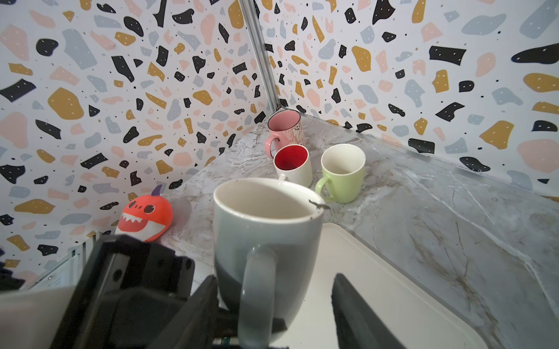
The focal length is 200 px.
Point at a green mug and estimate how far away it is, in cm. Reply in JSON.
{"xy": [342, 160], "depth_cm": 41.6}
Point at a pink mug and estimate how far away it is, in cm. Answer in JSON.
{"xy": [288, 133], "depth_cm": 47.5}
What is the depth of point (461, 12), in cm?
30.5
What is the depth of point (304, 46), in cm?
55.7
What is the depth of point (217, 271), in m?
0.120
